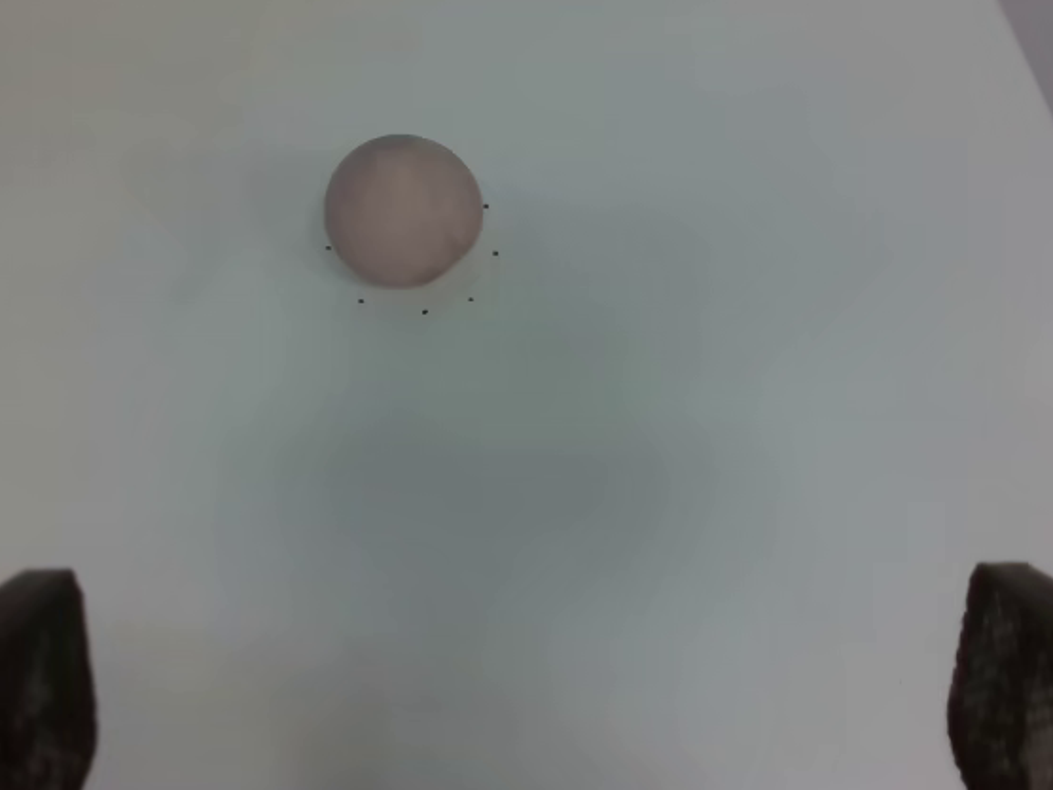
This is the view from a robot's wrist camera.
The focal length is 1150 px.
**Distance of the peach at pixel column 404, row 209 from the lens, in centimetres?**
47.3

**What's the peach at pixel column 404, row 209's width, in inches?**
2.5

